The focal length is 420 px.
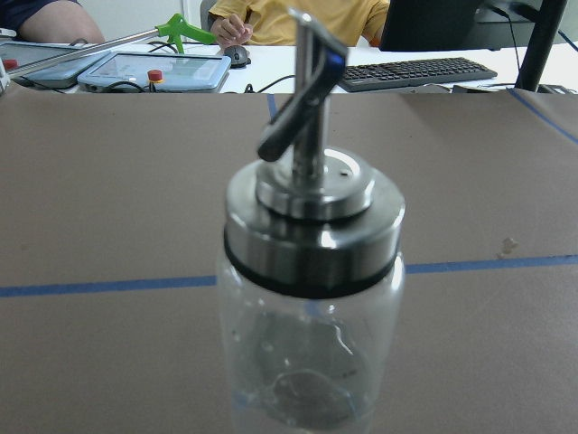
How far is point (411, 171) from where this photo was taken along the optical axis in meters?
0.472

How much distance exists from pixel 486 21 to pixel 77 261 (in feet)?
2.605

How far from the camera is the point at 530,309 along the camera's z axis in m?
0.310

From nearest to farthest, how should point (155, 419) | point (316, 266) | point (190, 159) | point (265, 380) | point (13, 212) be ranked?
point (316, 266) → point (265, 380) → point (155, 419) → point (13, 212) → point (190, 159)

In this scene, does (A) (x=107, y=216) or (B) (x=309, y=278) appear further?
(A) (x=107, y=216)

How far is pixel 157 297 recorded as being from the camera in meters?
0.302

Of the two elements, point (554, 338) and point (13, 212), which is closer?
point (554, 338)

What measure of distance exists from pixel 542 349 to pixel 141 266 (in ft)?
0.967

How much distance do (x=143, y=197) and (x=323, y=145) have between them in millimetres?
315

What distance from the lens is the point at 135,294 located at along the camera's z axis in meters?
0.303

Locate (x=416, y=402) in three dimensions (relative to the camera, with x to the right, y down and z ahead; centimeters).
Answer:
(7.4, 11.0, 24.5)

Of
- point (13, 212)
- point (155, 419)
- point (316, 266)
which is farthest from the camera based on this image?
point (13, 212)

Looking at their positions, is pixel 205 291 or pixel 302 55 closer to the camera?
pixel 302 55

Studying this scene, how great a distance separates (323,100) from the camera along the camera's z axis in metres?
0.114

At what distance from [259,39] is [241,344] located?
1.318 metres

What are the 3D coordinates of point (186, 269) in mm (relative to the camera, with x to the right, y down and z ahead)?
(-81, 42, 326)

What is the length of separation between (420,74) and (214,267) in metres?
0.895

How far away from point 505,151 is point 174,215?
0.410m

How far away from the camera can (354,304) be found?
145 millimetres

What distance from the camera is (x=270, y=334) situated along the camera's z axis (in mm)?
150

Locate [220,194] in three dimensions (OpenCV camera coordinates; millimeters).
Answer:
(-69, -21, 415)

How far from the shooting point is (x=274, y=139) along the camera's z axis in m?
0.120

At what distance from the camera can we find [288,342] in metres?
0.150
